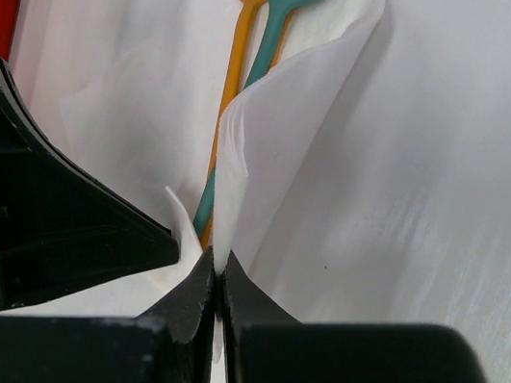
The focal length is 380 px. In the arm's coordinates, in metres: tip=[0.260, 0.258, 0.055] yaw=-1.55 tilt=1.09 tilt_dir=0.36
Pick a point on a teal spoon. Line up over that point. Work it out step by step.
Teal spoon: at (279, 4)
Where the gripper would land: (264, 258)
Offset right in the picture ≈ 0.015 m
Offset up in the picture ≈ 0.120 m
Picture right, in the arm's axes = (cos(yaw), sin(yaw)) = (cos(-1.55), sin(-1.55)) = (0.021, -1.000)
Picture up, in the arm's axes = (-sin(yaw), cos(yaw)) = (1.000, 0.021)
Move = offset right × picture right + offset up × picture up = 0.015 × (0.021, -1.000) + 0.120 × (1.000, 0.021) = (0.120, -0.012) m
New position = tip + move = (0.260, 0.258) + (0.120, -0.012) = (0.380, 0.246) m
Length of the move = √(0.120² + (-0.012)²) = 0.121 m
Already lined up (within 0.02 m)? 0.121 ≥ 0.02, so no
